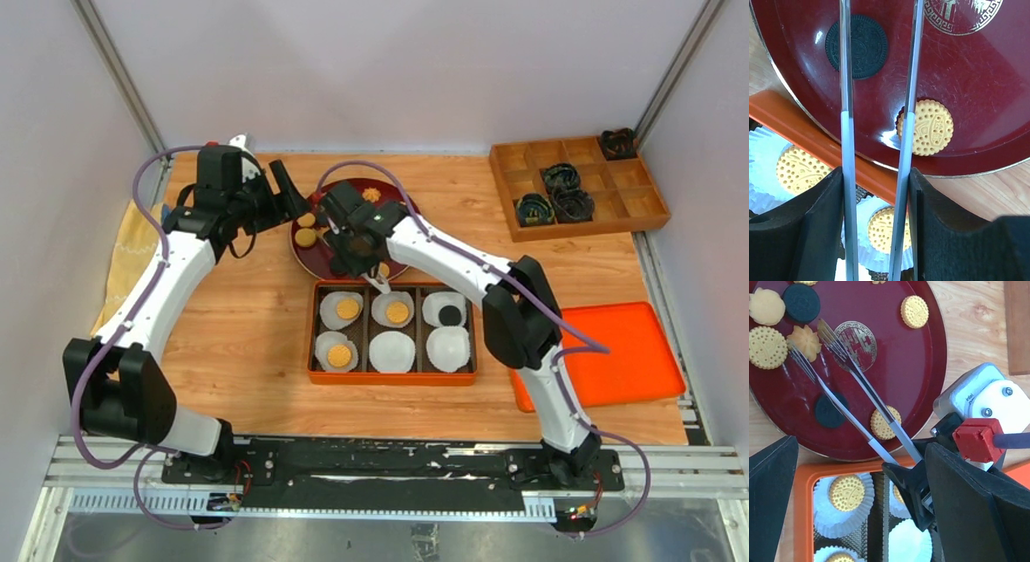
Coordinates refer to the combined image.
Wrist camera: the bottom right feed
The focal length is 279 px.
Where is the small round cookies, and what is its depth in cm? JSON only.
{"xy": [766, 347], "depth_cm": 31.1}
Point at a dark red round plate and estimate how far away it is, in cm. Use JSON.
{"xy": [905, 375], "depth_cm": 42.1}
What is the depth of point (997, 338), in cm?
52.9
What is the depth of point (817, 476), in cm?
29.9
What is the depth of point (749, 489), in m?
0.09
